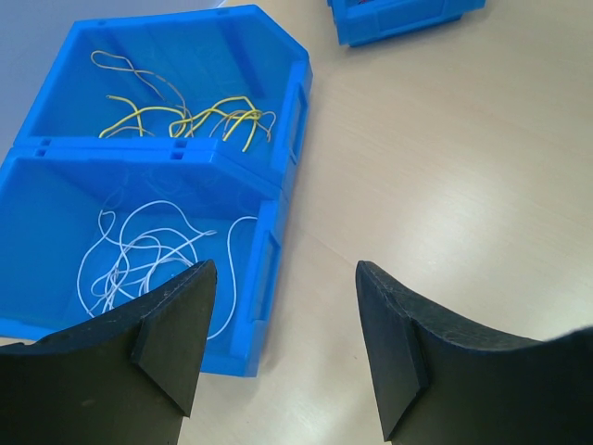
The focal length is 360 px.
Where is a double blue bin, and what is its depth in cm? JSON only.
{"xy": [62, 173], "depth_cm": 33.0}
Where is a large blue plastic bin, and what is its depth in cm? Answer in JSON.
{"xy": [363, 22], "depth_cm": 37.0}
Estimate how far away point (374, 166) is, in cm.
35.7
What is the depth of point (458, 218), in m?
0.320
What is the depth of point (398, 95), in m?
0.381
